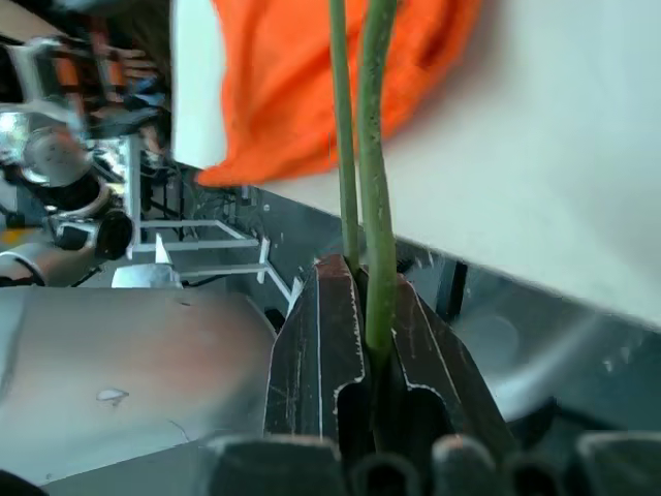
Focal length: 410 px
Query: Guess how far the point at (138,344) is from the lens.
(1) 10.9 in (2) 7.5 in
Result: (1)
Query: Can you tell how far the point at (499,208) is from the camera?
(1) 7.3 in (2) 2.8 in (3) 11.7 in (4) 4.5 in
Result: (1)
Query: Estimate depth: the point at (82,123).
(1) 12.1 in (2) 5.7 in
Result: (1)
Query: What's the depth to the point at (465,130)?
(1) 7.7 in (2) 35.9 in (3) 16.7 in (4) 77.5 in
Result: (1)
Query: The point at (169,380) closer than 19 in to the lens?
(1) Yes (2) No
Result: (1)
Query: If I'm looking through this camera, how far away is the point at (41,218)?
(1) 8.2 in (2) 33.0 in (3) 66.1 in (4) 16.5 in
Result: (4)
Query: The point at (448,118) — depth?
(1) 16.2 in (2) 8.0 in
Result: (2)
